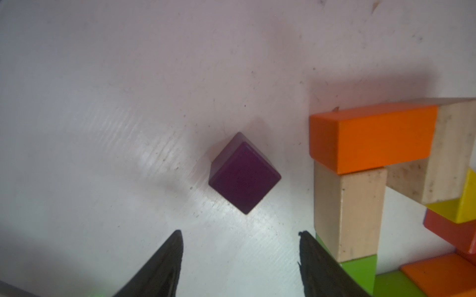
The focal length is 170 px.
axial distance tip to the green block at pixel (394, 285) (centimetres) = 1.8
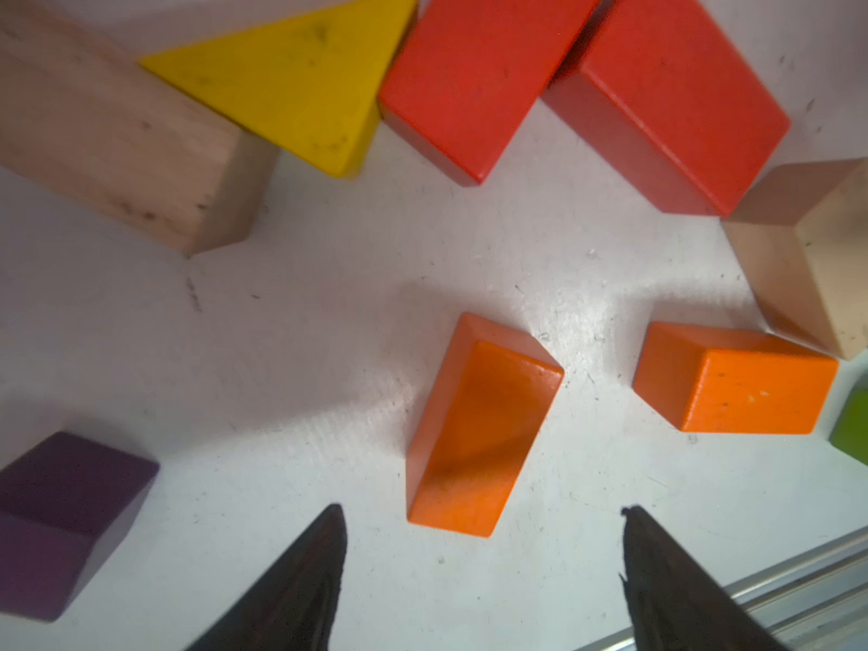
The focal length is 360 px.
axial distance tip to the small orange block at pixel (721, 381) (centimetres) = 3.7
